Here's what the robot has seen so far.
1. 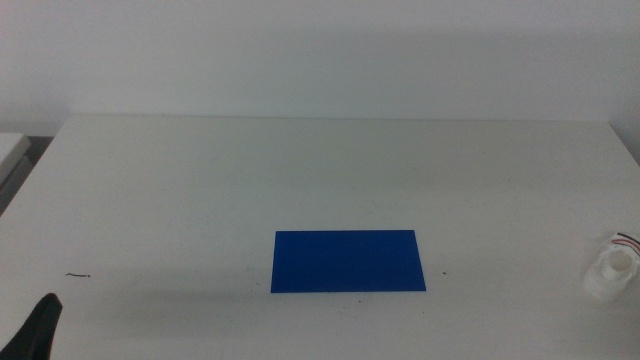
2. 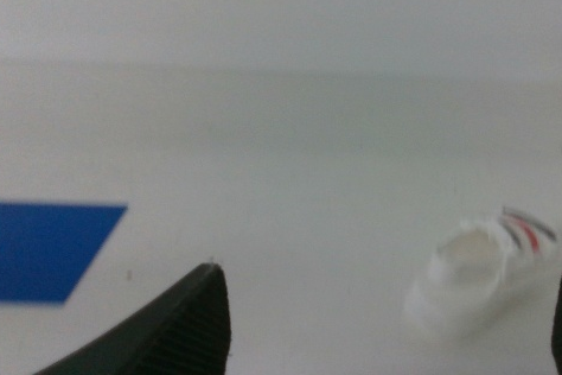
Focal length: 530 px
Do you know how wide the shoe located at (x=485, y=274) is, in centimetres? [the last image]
Around 5.3 cm across.
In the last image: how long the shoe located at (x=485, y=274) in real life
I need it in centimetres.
Looks like 10.7 cm.
